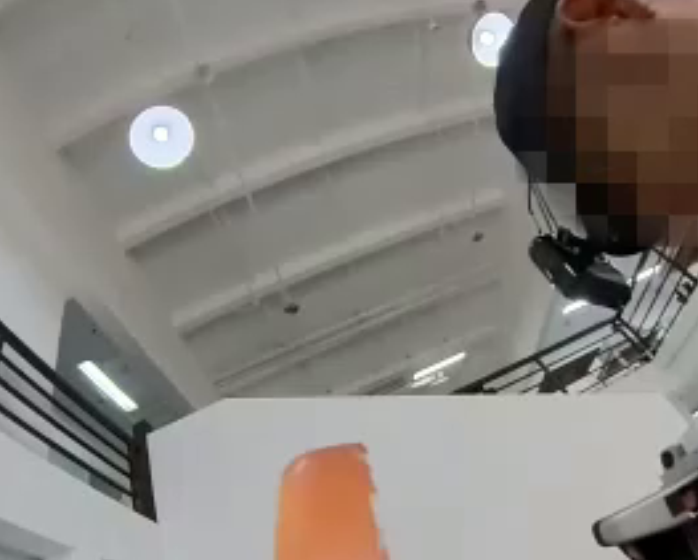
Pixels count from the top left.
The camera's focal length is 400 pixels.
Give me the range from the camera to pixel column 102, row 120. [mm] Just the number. 3884
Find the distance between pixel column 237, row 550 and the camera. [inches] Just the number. 87.2
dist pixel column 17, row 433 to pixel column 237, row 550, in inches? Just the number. 64.2
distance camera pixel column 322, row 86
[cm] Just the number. 491.9
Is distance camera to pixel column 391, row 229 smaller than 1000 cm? yes
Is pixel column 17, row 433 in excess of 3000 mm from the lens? no
